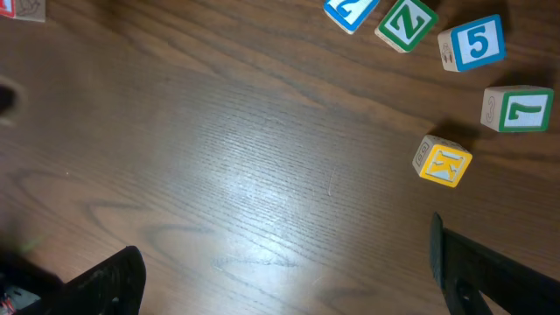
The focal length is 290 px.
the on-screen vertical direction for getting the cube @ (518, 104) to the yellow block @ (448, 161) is down
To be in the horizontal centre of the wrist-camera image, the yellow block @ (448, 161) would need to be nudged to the left.
